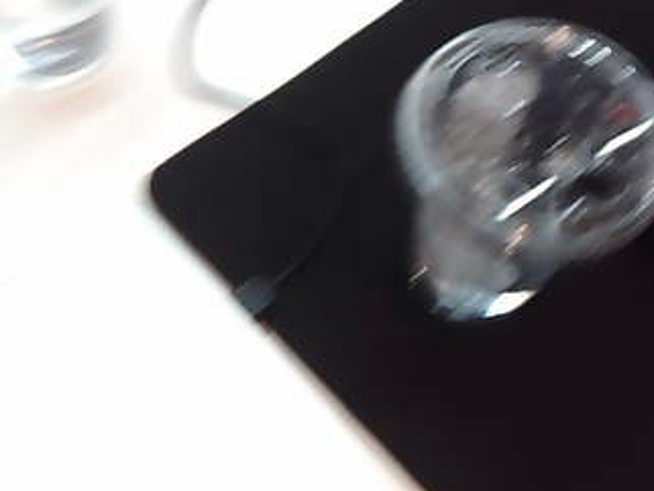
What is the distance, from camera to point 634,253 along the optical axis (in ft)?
1.42

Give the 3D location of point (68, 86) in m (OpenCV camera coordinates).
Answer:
(-0.121, -0.074, 0.448)

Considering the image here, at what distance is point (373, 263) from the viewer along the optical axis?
41.8 cm

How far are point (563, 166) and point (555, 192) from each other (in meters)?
0.01

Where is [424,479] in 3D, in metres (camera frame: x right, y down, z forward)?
(0.041, 0.097, 0.375)

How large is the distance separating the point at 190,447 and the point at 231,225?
10.8cm

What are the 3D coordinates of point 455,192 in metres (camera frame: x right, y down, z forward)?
(0.043, -0.018, 0.314)

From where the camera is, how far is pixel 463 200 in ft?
1.03

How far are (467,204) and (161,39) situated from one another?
216mm

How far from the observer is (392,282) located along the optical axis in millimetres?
414

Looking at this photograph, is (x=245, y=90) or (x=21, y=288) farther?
(x=245, y=90)

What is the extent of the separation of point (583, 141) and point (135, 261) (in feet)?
0.61

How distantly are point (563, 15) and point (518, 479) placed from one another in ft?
0.81

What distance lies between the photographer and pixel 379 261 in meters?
0.42

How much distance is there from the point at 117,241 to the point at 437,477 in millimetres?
167

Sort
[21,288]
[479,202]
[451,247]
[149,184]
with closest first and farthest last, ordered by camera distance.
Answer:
1. [479,202]
2. [451,247]
3. [21,288]
4. [149,184]

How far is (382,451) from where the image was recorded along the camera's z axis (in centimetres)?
37.8

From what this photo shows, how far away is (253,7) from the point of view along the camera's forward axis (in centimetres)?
47.9

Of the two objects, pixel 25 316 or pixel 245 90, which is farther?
pixel 245 90

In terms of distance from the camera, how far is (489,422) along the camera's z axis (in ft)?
1.28

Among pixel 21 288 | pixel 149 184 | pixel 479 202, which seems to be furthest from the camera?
pixel 149 184

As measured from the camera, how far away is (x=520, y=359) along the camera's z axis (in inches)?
15.89

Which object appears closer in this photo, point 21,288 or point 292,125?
point 21,288
